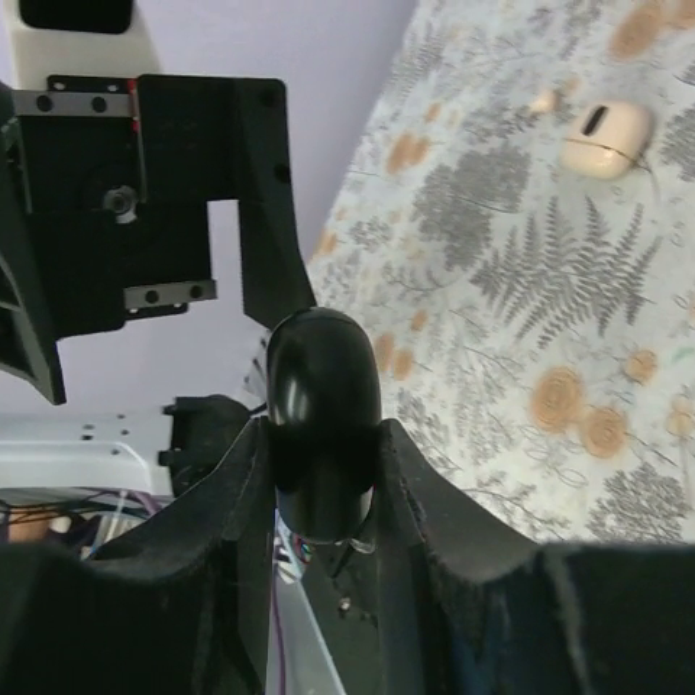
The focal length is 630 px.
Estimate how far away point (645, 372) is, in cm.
31.9
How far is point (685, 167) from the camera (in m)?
0.33
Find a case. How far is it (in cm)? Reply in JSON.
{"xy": [323, 406], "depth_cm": 12.2}
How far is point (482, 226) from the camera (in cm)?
47.8
